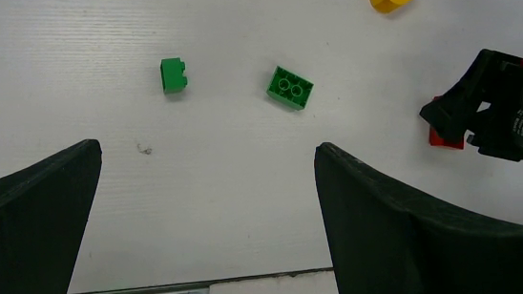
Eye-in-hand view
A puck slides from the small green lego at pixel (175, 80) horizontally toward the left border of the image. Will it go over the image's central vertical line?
no

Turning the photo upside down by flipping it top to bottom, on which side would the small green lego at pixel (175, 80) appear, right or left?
left

